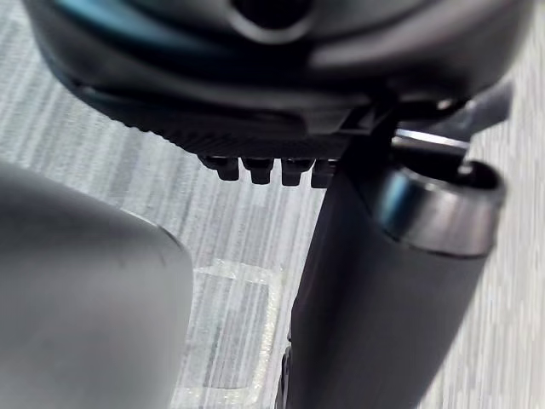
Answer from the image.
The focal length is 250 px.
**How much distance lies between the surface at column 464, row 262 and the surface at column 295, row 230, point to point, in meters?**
I get 0.643m.

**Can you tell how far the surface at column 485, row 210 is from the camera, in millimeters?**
The surface at column 485, row 210 sits about 45mm away.

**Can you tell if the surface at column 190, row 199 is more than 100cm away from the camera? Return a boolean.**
False

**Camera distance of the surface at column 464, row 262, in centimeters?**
Approximately 4.5cm.

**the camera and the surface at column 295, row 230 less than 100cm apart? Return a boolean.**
True

